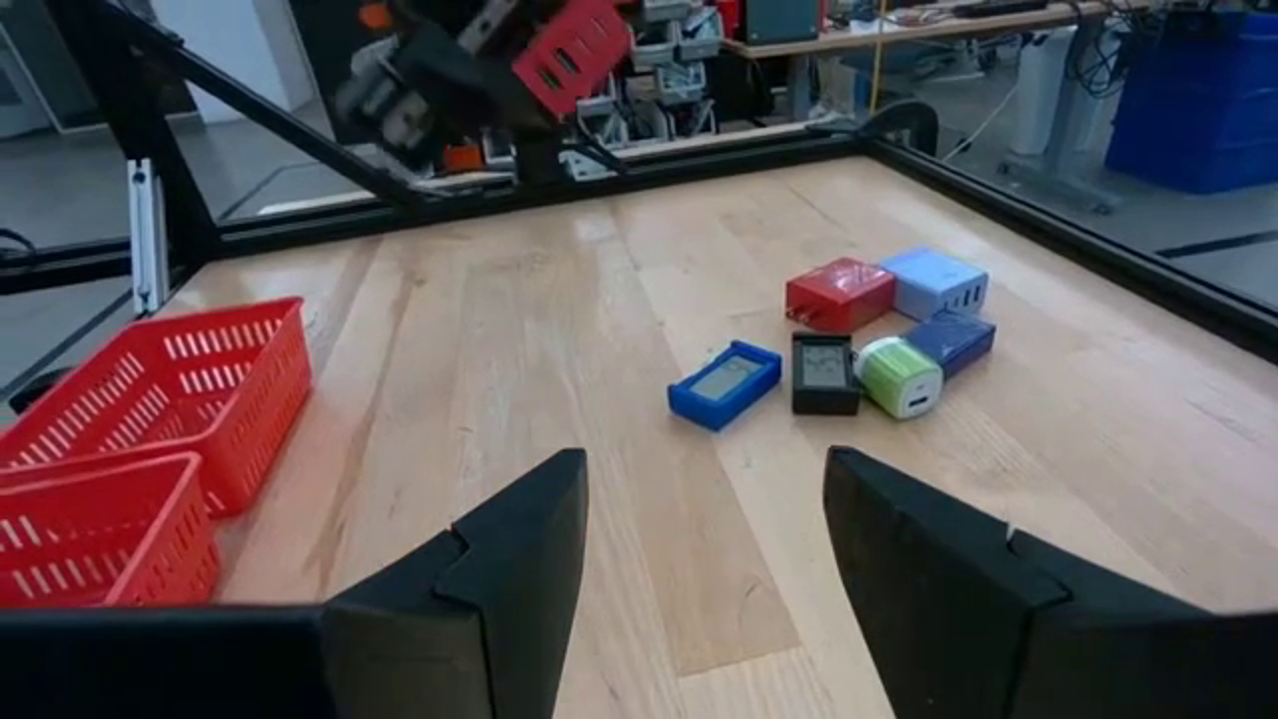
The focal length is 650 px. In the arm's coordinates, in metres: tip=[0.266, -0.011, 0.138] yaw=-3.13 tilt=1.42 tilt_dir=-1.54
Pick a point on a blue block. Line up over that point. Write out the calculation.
Blue block: at (725, 382)
Where the gripper would land: below the image
Gap right in the image ≈ 0.020 m
Gap up in the image ≈ 0.221 m
Image right, in the arm's axes = (cos(yaw), sin(yaw)) = (cos(-3.13), sin(-3.13)) = (-1.000, -0.012)
Image up, in the arm's axes = (-sin(yaw), cos(yaw)) = (0.012, -1.000)
Move = gap right · image right + gap up · image up = 0.020 · (-1.000, -0.012) + 0.221 · (0.012, -1.000) = (-0.017, -0.221) m
New position = tip + move = (0.266, -0.011) + (-0.017, -0.221) = (0.249, -0.232) m
Distance to move = √((-0.017)² + (-0.221)²) = 0.222 m
Lined up before moving (within 0.02 m)? 0.222 ≥ 0.02, so no
